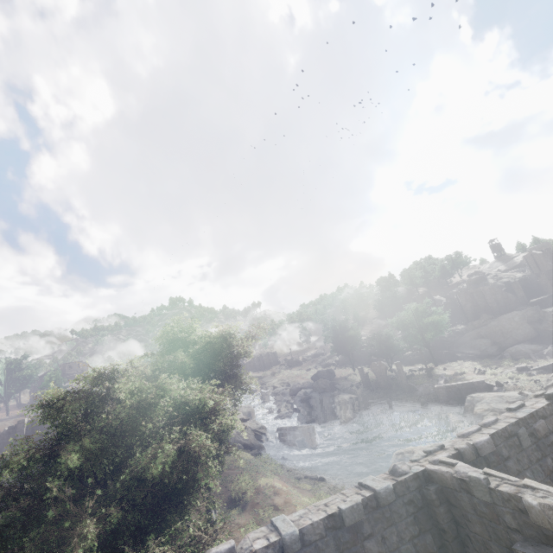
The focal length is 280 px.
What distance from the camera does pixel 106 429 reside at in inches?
360

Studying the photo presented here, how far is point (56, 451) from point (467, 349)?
67980 millimetres

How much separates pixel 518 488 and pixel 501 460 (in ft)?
10.2

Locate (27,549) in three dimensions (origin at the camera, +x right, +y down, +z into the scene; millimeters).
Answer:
(-5645, 6193, 6262)

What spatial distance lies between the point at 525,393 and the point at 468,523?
1376 inches

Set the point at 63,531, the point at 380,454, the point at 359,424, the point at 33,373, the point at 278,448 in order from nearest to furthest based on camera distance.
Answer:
the point at 63,531, the point at 380,454, the point at 278,448, the point at 359,424, the point at 33,373

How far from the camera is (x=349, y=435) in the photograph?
4047cm

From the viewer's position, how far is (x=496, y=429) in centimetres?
838

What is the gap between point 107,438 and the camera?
29.2 ft

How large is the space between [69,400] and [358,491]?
8.90 m

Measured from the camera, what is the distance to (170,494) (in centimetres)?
1045

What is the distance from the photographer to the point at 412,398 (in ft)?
138

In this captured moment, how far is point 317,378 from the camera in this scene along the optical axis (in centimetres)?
6225

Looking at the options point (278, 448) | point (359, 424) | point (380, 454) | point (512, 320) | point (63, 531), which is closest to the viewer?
point (63, 531)

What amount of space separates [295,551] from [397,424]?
3973cm

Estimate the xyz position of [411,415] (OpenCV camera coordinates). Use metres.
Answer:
(18.77, 19.25, 38.38)

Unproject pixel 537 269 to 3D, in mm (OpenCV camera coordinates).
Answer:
(65718, -1853, 69750)

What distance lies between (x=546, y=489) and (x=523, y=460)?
3845 millimetres

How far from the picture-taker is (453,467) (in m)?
6.94

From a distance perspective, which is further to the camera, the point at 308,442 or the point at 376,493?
the point at 308,442

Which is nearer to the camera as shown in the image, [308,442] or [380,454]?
[380,454]

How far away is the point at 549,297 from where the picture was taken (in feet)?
179

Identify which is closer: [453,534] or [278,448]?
[453,534]
